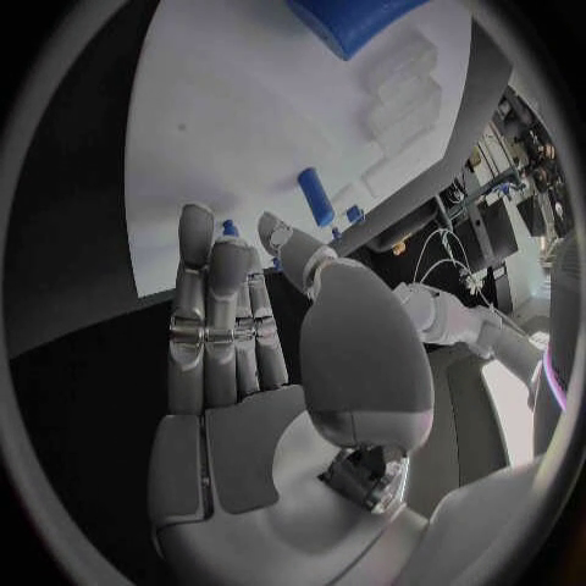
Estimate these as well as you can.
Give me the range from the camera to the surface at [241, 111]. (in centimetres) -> Roughly 6.4 centimetres from the viewpoint.
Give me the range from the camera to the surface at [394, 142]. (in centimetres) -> Roughly 13.0 centimetres from the viewpoint.
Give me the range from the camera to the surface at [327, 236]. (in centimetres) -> Roughly 34.3 centimetres from the viewpoint.
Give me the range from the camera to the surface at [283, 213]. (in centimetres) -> Roughly 18.5 centimetres from the viewpoint.
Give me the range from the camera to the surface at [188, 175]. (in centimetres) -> Roughly 7.8 centimetres from the viewpoint.
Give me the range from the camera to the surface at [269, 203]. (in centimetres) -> Roughly 15.4 centimetres from the viewpoint.
